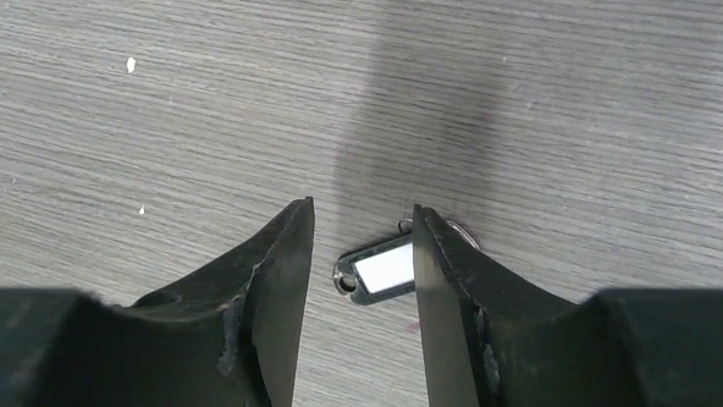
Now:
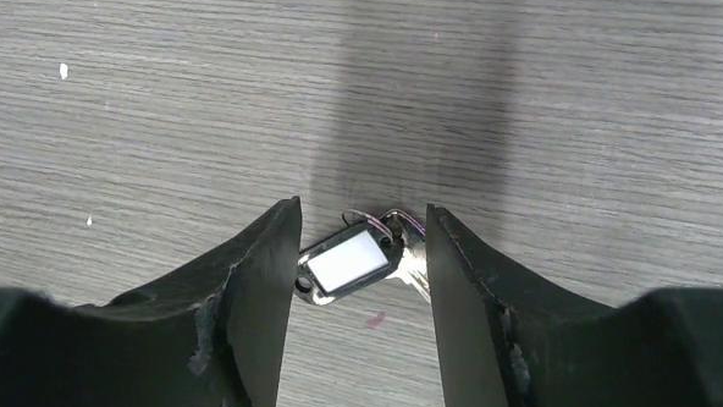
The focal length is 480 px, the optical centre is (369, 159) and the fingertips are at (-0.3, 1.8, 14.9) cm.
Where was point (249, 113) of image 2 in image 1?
[312, 118]
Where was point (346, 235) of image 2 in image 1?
[399, 242]
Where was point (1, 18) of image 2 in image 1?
[74, 10]
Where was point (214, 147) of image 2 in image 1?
[273, 148]
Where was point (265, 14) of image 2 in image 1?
[337, 25]
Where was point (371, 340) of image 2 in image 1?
[411, 344]
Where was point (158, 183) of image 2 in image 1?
[214, 179]
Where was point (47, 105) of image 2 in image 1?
[111, 97]
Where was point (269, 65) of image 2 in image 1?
[337, 74]
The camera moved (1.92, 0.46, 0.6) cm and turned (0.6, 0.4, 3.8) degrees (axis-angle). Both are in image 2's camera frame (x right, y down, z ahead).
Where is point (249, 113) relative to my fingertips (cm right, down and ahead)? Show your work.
Same point in image 1: (312, 118)
Lens distortion: small
Corrected for the turn = (312, 118) rotated by (-0.6, -0.4, -3.8) degrees = (306, 127)
Parallax in x = 306 - 249 = 57 px
Pixels from centre = 306 - 369 = -63 px
Depth = (focal length * move right - pixels from centre * move ahead) / parallax = (480 * 1.92 - (-63) * 0.6) / 57 = (921.6 - (-37.8)) / 57 = 959.4 / 57 = 16.8 cm
Right of the camera = (x - centre x) * depth / focal length = (249 - 369) * 16.8 / 480 = -4.2 cm
Down from the camera = (y - centre y) * depth / focal length = (113 - 159) * 16.8 / 480 = -1.6 cm
Offset = (right, down, depth) - fingertips = (-4.2, -1.6, 16.8) - (-0.3, 1.8, 14.9) = (-3.9, -3.4, 1.9) cm
Between the fingers? no
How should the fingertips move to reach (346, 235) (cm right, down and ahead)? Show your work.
Same point in image 1: (399, 242)
Lens distortion: small
Corrected for the turn = (399, 242) rotated by (-0.6, -0.4, -3.8) degrees = (401, 245)
Parallax in x = 401 - 346 = 55 px
Pixels from centre = 401 - 369 = 32 px
Depth = (focal length * move right - pixels from centre * move ahead) / parallax = (480 * 1.92 - 32 * 0.6) / 55 = (921.6 - 19.2) / 55 = 902.4 / 55 = 16.4 cm
Right of the camera = (x - centre x) * depth / focal length = (346 - 369) * 16.4 / 480 = -0.8 cm
Down from the camera = (y - centre y) * depth / focal length = (235 - 159) * 16.4 / 480 = 2.6 cm
Offset = (right, down, depth) - fingertips = (-0.8, 2.6, 16.4) - (-0.3, 1.8, 14.9) = (-0.5, 0.8, 1.5) cm
Between the fingers? maybe
